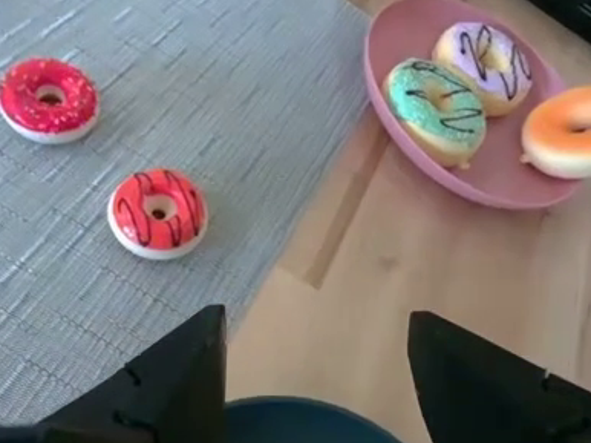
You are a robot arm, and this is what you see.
**Question:** please estimate depth for the green iced donut
Tell me briefly. (Use "skip" if it's out of view.)
**Answer:** The depth is 35 centimetres.

